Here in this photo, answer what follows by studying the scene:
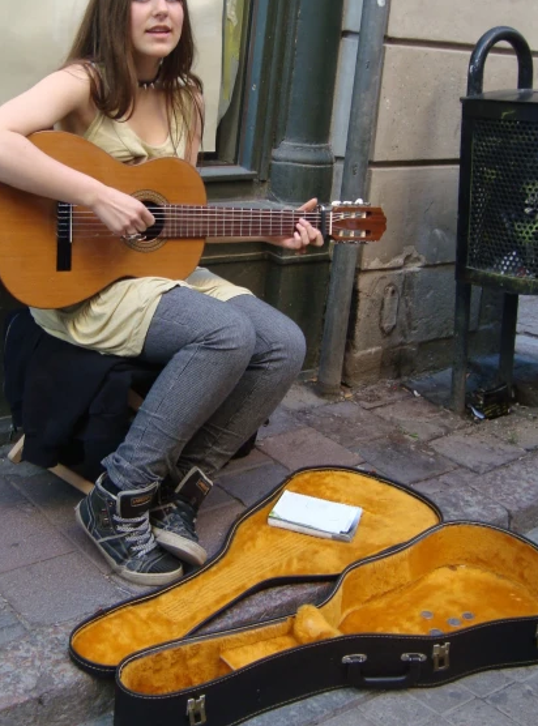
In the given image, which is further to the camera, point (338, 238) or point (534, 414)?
point (534, 414)

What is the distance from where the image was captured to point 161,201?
2.82 meters

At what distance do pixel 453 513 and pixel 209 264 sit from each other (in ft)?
4.23

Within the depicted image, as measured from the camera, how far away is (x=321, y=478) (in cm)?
327

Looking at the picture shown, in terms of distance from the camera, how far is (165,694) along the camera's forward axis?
2.23m

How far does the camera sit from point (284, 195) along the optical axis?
3.97m

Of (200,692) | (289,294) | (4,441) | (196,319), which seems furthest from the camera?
(289,294)

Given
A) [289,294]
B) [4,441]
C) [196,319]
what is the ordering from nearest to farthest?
[196,319] < [4,441] < [289,294]

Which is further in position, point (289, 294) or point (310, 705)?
point (289, 294)

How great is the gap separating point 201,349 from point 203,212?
18.0 inches

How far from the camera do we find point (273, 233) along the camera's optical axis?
120 inches

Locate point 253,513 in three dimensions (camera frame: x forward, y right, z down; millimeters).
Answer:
(3011, -44, 436)

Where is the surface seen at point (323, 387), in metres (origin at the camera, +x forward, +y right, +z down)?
(4.14, 0.22, 0.10)

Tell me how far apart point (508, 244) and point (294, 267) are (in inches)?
32.8

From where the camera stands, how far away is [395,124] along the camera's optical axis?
398 centimetres

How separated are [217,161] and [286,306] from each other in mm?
626

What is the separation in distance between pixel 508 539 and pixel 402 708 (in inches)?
25.1

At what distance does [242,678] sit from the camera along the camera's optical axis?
2325 millimetres

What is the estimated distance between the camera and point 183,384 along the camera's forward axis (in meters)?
2.65

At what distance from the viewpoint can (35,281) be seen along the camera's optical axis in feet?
8.67

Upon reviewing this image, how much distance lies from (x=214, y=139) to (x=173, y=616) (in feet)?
6.62

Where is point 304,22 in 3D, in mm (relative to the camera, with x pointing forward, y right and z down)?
(3823, 134, -1266)

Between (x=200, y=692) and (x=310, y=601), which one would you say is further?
(x=310, y=601)
